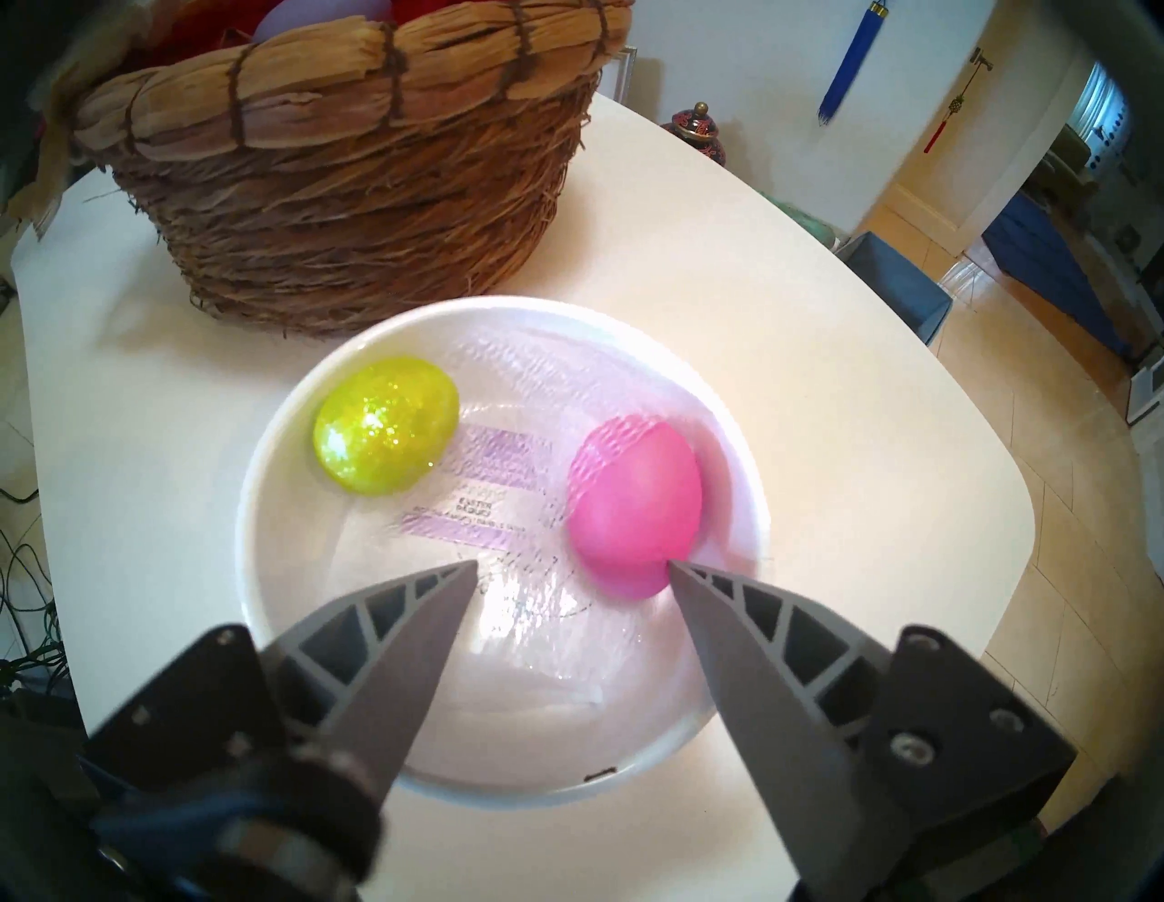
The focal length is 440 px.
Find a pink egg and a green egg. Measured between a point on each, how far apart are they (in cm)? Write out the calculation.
Pink egg: at (636, 503), depth ≈ 12.3 cm
Green egg: at (385, 435), depth ≈ 11.5 cm
Gap across the image ≈ 7.0 cm
Depth gap = 12.3 − 11.5 = 0.8 cm
Distance = √(gap across the image² + depth gap²) = √(7.0² + 0.8²) = 7.0 cm
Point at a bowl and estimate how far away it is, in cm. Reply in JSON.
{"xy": [252, 523], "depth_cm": 9.9}
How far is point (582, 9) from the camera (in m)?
0.118
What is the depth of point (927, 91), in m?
0.793
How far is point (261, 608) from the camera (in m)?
0.091
